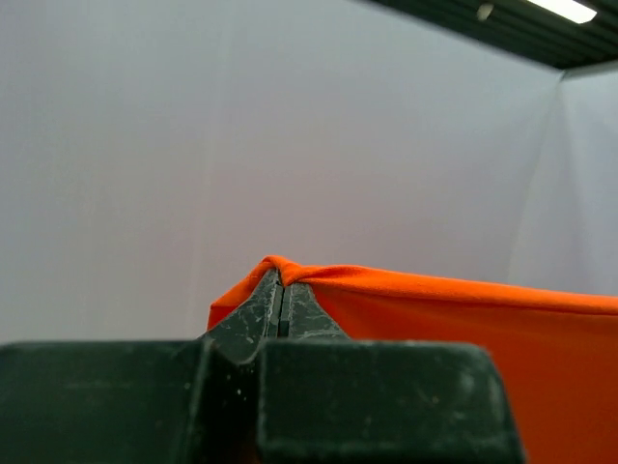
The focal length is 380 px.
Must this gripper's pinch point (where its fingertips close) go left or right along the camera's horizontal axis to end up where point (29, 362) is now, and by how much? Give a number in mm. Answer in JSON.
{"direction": "left", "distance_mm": 19}

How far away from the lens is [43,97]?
1.988 feet

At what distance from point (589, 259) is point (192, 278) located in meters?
0.87

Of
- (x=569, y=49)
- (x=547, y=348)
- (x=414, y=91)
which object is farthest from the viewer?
(x=569, y=49)

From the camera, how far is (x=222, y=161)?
728mm

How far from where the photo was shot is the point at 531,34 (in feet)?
8.01

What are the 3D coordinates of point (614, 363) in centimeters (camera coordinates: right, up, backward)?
(12.3, -5.0, -14.7)

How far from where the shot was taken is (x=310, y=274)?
0.13 m

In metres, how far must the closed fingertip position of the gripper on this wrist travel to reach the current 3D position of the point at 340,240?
0.71

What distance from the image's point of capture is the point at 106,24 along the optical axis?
615 millimetres

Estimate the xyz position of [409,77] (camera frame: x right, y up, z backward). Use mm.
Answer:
(236, 344, -821)

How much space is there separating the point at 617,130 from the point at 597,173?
9.8 centimetres

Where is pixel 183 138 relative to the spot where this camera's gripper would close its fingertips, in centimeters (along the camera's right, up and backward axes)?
(-21.1, 19.5, -54.5)

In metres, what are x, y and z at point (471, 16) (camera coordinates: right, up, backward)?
(1.064, 1.368, -2.346)

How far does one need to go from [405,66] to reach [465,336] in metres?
0.80

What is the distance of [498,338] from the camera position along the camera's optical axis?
136 mm

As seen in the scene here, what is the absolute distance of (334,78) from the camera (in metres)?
0.77

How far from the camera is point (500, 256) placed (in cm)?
102.2

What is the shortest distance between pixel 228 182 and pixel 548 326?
661 mm

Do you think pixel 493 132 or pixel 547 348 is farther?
pixel 493 132

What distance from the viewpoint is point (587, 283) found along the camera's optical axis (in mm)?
842

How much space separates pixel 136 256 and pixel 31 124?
0.901 ft

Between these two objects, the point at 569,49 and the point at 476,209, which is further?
the point at 569,49

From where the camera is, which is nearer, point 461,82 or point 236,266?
point 236,266

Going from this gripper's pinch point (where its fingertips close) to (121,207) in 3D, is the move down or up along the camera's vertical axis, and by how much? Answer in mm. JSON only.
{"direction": "up", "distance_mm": 68}

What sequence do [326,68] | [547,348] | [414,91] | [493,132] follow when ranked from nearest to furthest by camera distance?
[547,348]
[326,68]
[414,91]
[493,132]

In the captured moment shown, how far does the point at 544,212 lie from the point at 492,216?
12.1 cm
